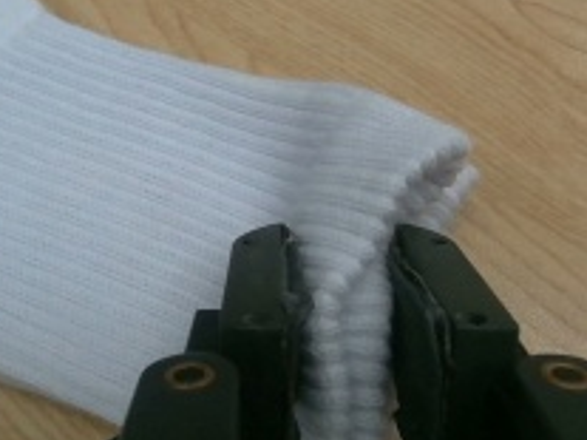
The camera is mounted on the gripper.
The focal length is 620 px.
Of point 330,381 and point 182,413, the more distant from the viewpoint is point 330,381.
The depth at point 452,75 is 13.8 cm.
As far as I can tell, point 545,100 is 13.4 cm from the camera.
From the lens, point 233,325 is about 7.0 cm away.
Between point 307,398 and point 24,163, the nearer to the camera turns out to be point 307,398.
From point 330,381 to point 182,413 it is 2.8 cm.
